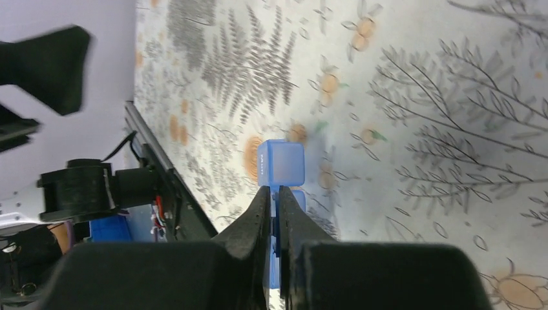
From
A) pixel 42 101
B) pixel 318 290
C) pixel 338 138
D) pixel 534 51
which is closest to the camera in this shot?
pixel 318 290

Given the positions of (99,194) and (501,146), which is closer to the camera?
(501,146)

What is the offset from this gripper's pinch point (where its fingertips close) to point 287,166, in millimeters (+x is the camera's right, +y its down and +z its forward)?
(7, -13, 12)

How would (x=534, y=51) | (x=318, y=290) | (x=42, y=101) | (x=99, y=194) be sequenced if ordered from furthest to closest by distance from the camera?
(x=99, y=194) → (x=42, y=101) → (x=534, y=51) → (x=318, y=290)

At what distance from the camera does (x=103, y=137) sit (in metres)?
0.685

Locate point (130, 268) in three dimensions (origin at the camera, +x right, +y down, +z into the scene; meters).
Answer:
(-0.017, 0.013, 0.032)

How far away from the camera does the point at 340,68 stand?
16.5 centimetres

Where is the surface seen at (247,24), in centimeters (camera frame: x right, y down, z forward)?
(-2.5, -11.3, 23.7)

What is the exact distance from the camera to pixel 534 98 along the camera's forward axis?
0.099 m

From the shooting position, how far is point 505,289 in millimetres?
110

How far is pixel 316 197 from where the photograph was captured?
0.620 ft

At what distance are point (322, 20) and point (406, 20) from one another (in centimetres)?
5.6

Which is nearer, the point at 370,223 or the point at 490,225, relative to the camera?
the point at 490,225

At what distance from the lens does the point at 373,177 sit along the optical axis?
0.153m

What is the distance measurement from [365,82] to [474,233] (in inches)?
3.47

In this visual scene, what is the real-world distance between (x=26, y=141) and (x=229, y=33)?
18.7 cm

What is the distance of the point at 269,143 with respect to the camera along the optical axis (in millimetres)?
162

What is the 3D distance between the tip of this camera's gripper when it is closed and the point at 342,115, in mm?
61

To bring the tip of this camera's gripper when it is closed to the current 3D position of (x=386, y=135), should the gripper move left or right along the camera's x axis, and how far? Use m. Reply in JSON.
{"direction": "right", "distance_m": 0.058}

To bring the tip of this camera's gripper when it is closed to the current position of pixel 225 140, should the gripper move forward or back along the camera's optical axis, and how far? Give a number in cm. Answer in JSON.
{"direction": "forward", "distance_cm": 13.4}

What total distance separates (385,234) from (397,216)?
0.044ft

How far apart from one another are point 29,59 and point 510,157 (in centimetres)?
30.5

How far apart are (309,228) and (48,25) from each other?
69.3cm

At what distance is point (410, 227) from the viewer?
0.453 ft

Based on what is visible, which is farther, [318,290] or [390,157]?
[390,157]

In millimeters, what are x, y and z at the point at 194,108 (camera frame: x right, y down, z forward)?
(-101, -61, 341)

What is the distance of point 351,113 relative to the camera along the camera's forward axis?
16.1cm
